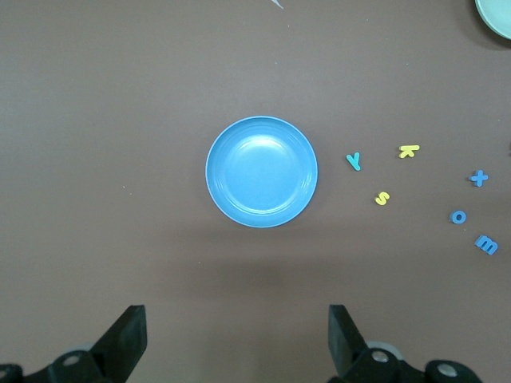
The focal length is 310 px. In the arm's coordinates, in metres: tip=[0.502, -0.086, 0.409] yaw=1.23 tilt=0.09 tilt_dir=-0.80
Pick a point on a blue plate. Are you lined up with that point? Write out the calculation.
Blue plate: pixel (217, 171)
Where the gripper would land: (261, 190)
Error right in the picture ≈ -0.078 m
Error up in the picture ≈ 0.038 m
Picture right, in the arm's axes = (cos(yaw), sin(yaw)) = (cos(1.23), sin(1.23)) = (0.334, 0.942)
Picture up, in the arm's axes = (-sin(yaw), cos(yaw)) = (-0.942, 0.334)
Move = error right * picture right + error up * picture up = -0.078 * (0.334, 0.942) + 0.038 * (-0.942, 0.334) = (-0.062, -0.061) m
Target = tip + move = (0.502, -0.086) + (-0.062, -0.061) = (0.440, -0.147) m
Distance to move = sqrt((-0.062)^2 + (-0.061)^2) = 0.087 m
Lined up (within 0.02 m)? 0.087 >= 0.02, so no
